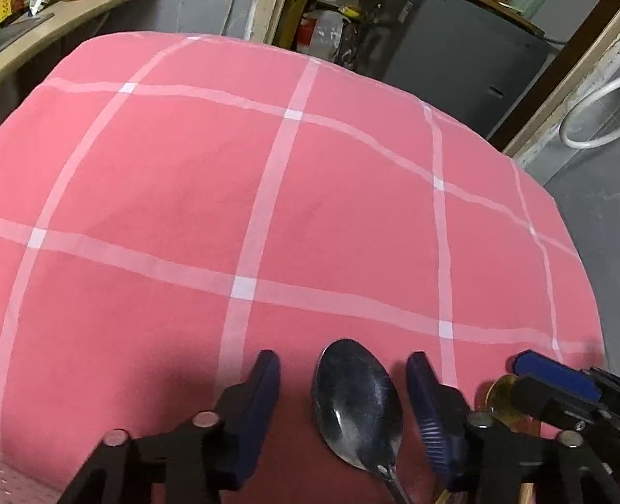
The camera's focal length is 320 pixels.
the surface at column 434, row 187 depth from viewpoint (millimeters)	198
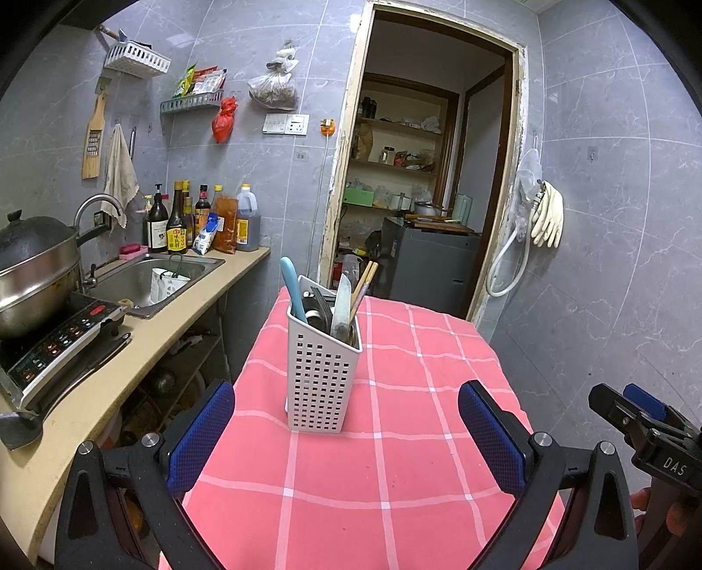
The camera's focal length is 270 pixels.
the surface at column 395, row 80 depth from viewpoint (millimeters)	1634
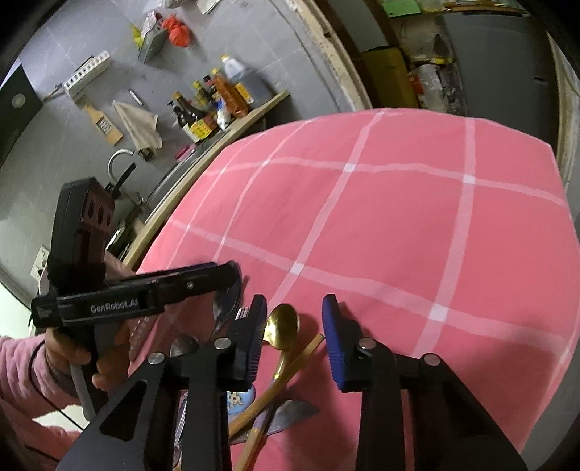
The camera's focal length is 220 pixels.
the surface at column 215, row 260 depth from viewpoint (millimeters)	218
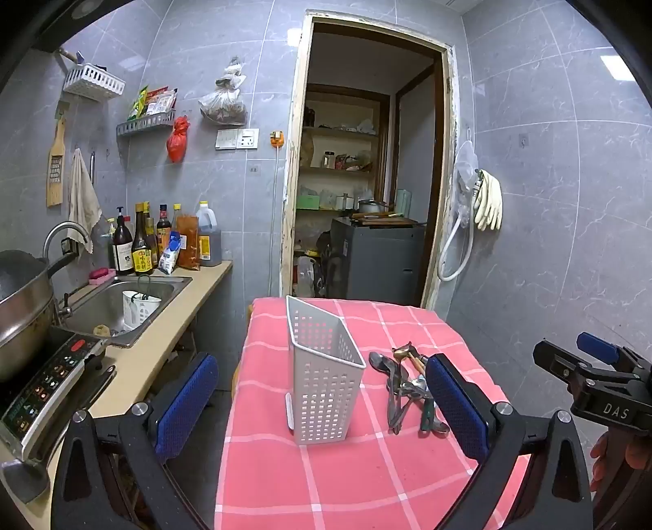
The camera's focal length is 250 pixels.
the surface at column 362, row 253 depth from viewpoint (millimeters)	1441
